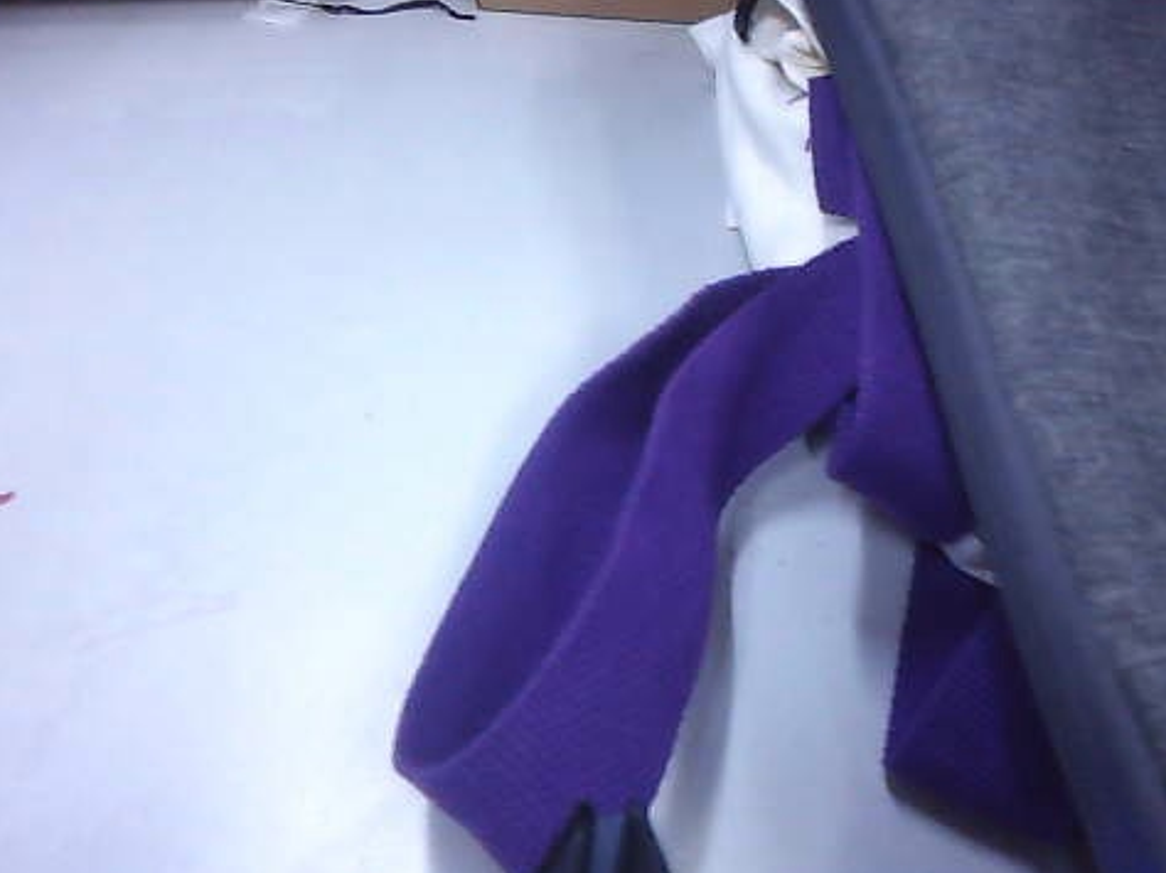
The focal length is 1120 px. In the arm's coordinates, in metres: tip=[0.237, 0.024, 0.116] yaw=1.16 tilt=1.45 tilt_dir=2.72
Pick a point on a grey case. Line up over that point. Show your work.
Grey case: at (1093, 173)
Spot straight below the gripper: below the image
Error right in the image ≈ 0.085 m
Error up in the image ≈ 0.159 m
Image right, in the arm's axes = (cos(yaw), sin(yaw)) = (cos(1.16), sin(1.16)) = (0.399, 0.917)
Image up, in the arm's axes = (-sin(yaw), cos(yaw)) = (-0.917, 0.399)
Move = error right × image right + error up × image up = 0.085 × (0.399, 0.917) + 0.159 × (-0.917, 0.399) = (-0.112, 0.141) m
Goal = tip + move = (0.237, 0.024) + (-0.112, 0.141) = (0.125, 0.165) m
Length of the move = √((-0.112)² + 0.141²) = 0.180 m
Lined up to begin with (within 0.02 m)? 0.180 ≥ 0.02, so no
